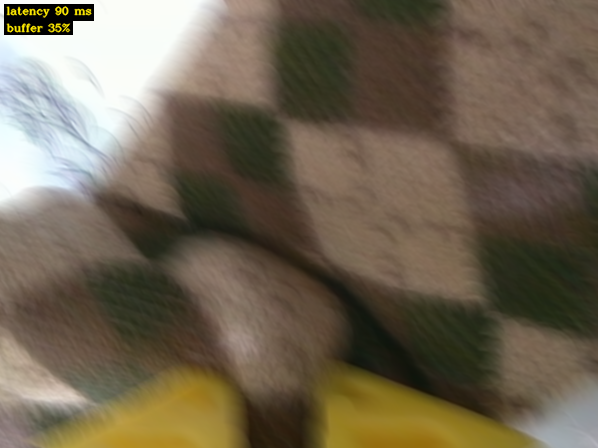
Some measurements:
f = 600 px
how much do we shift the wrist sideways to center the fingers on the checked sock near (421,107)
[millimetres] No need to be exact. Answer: right: 17 mm
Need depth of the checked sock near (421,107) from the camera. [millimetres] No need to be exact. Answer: 73 mm
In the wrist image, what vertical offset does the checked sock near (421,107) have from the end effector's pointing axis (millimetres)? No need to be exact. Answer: up: 48 mm
